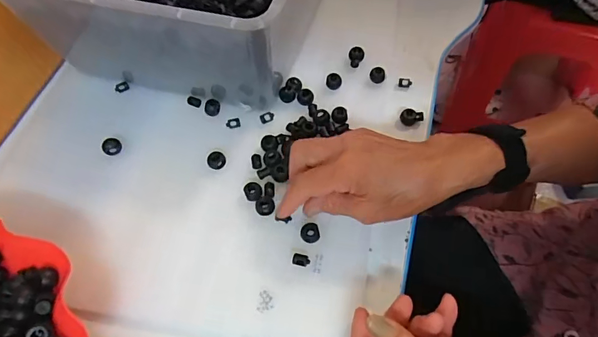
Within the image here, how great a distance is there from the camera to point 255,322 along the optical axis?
0.353 meters

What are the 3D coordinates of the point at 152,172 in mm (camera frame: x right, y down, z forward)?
(-146, 4, 434)

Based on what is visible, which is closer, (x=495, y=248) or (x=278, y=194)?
(x=278, y=194)

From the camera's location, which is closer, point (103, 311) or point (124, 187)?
point (103, 311)

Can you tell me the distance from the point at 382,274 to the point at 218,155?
0.635 ft

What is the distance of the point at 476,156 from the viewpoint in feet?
1.061

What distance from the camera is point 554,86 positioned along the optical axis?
1.217 meters

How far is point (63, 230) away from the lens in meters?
0.405

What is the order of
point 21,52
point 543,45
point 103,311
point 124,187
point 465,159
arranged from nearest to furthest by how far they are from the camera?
point 465,159 → point 103,311 → point 124,187 → point 21,52 → point 543,45

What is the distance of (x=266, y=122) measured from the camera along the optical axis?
17.52 inches

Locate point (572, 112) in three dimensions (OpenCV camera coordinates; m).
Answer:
(0.230, -0.047, 0.343)

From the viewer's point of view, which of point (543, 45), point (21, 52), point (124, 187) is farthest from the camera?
point (543, 45)

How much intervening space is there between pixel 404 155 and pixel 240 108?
20.1 cm

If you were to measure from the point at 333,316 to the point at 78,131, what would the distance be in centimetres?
31.9

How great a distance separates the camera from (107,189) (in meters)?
0.425

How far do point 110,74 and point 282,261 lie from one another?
29.6 centimetres

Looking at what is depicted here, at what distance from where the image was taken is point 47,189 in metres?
0.421

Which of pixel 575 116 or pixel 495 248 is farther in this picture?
pixel 495 248

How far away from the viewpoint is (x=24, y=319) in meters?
0.331

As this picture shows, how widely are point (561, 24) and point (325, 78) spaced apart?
1.893ft

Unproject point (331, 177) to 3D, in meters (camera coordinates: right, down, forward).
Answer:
(0.025, 0.007, 0.315)

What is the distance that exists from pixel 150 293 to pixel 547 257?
39.6cm

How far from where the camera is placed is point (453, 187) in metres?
0.320
